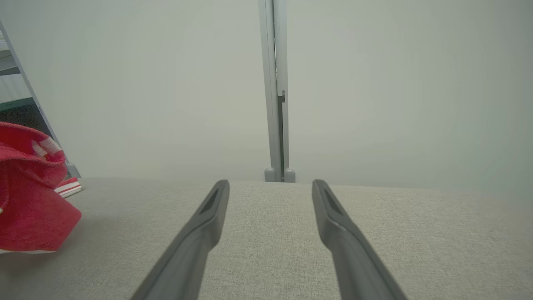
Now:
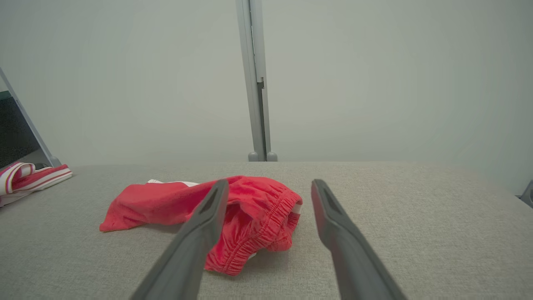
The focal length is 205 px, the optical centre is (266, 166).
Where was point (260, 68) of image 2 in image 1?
[281, 81]
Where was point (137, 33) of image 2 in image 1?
[158, 45]
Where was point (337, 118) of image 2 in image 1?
[363, 136]
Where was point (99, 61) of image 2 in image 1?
[120, 71]
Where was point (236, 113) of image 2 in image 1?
[254, 127]
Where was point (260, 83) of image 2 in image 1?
[281, 97]
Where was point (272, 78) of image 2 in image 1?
[293, 92]
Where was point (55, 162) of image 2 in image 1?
[72, 169]
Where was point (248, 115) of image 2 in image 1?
[267, 129]
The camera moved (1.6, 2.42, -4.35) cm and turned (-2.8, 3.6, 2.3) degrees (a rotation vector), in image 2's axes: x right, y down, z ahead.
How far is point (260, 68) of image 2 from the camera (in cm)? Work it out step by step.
Same point in image 1: (281, 81)
Lens distortion: small
With the camera's turn undone = (281, 81) rotated by (2.8, -3.6, -2.3) degrees = (265, 69)
Shift in x = 265 − 260 = 5 px, too small to triangulate
Estimated depth ≈ 64.5 cm
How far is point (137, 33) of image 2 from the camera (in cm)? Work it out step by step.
Same point in image 1: (158, 45)
Lens distortion: small
With the camera's turn undone = (158, 45) rotated by (2.8, -3.6, -2.3) degrees = (132, 31)
Shift in x = 132 − 137 = -5 px, too small to triangulate
Estimated depth ≈ 63.9 cm
